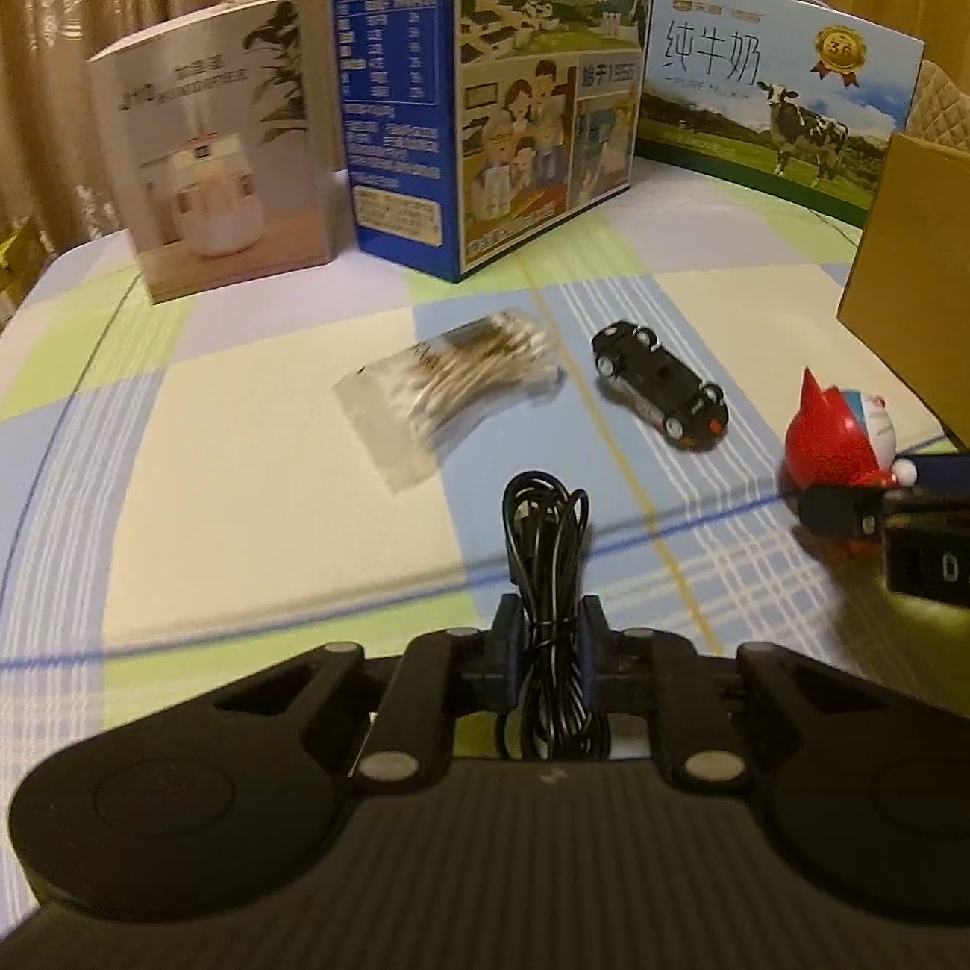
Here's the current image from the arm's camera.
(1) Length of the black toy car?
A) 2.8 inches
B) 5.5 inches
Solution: A
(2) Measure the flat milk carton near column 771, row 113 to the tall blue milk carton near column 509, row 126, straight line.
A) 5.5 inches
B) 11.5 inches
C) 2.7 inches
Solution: B
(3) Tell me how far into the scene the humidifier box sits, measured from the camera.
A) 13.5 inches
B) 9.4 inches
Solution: B
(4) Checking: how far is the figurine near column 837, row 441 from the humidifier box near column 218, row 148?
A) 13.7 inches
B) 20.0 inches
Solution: A
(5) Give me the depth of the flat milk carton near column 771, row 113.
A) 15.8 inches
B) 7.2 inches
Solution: A
